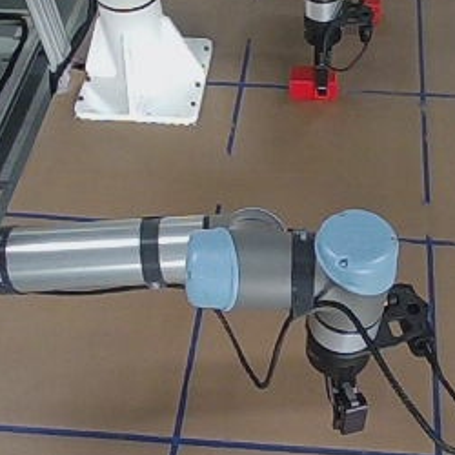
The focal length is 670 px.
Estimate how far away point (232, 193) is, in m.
1.305
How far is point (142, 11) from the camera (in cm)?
128.7
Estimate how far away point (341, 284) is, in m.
0.601
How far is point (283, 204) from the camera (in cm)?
129.9
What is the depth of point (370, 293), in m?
0.610
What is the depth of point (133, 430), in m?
1.032
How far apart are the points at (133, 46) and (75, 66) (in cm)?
19.9
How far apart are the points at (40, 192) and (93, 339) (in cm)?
35.6
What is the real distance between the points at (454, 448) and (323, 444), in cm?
19.9
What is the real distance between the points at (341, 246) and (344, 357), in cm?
16.8
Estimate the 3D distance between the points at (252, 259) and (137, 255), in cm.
18.0
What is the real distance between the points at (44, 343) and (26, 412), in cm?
12.2
